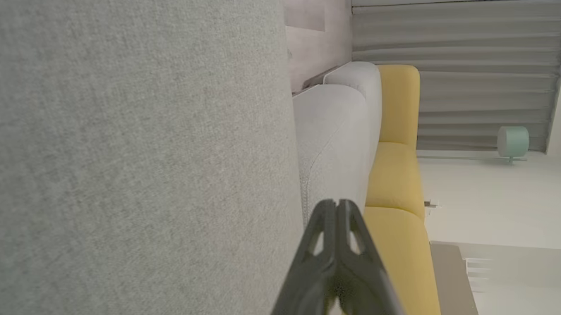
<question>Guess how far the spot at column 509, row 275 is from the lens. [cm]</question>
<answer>181 centimetres</answer>
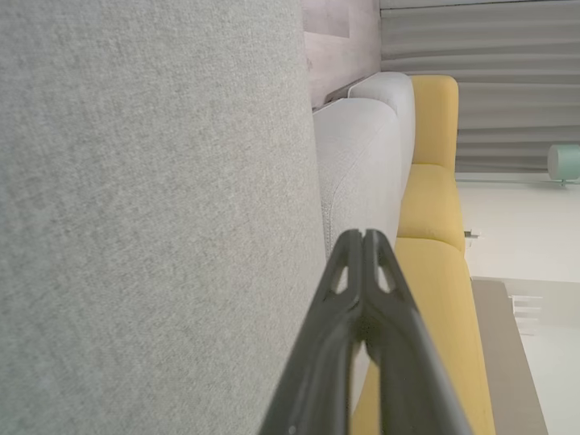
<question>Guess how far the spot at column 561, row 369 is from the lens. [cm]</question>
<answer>159 centimetres</answer>
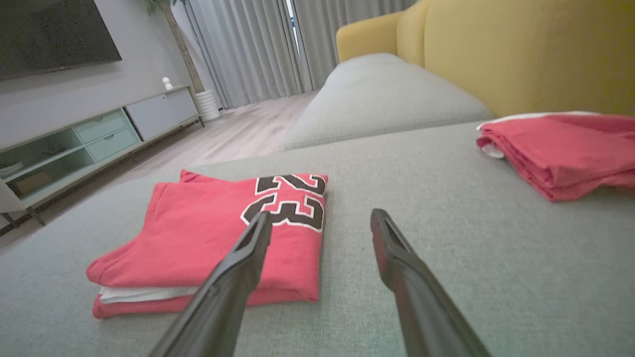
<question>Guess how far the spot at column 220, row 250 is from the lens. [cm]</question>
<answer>20 centimetres</answer>
